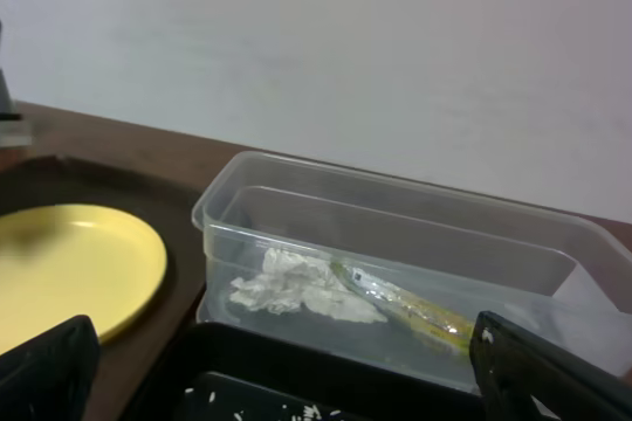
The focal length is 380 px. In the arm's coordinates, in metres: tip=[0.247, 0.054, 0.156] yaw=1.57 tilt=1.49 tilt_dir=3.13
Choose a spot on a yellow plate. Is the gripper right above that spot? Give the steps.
Yellow plate: at (70, 261)
Going straight down, the gripper lands: below the picture
Gap right in the picture ≈ -0.173 m
Gap up in the picture ≈ 0.207 m
Picture right, in the arm's axes = (cos(yaw), sin(yaw)) = (cos(1.57), sin(1.57)) = (0.001, 1.000)
Picture up, in the arm's axes = (-sin(yaw), cos(yaw)) = (-1.000, 0.001)
Move = gap right × picture right + gap up × picture up = -0.173 × (0.001, 1.000) + 0.207 × (-1.000, 0.001) = (-0.207, -0.173) m
Goal = tip + move = (0.247, 0.054) + (-0.207, -0.173) = (0.040, -0.119) m
Distance to move = √((-0.207)² + (-0.173)²) = 0.270 m
Lined up (within 0.02 m)? 0.270 ≥ 0.02, so no
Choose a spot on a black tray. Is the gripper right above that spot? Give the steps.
Black tray: at (270, 378)
Going straight down, the gripper lands: below the picture
Gap right in the picture ≈ 0.010 m
Gap up in the picture ≈ 0.102 m
Picture right, in the arm's axes = (cos(yaw), sin(yaw)) = (cos(1.57), sin(1.57)) = (0.001, 1.000)
Picture up, in the arm's axes = (-sin(yaw), cos(yaw)) = (-1.000, 0.001)
Move = gap right × picture right + gap up × picture up = 0.010 × (0.001, 1.000) + 0.102 × (-1.000, 0.001) = (-0.102, 0.010) m
Goal = tip + move = (0.247, 0.054) + (-0.102, 0.010) = (0.145, 0.064) m
Distance to move = √((-0.102)² + 0.010²) = 0.102 m
Lined up (within 0.02 m)? 0.102 ≥ 0.02, so no
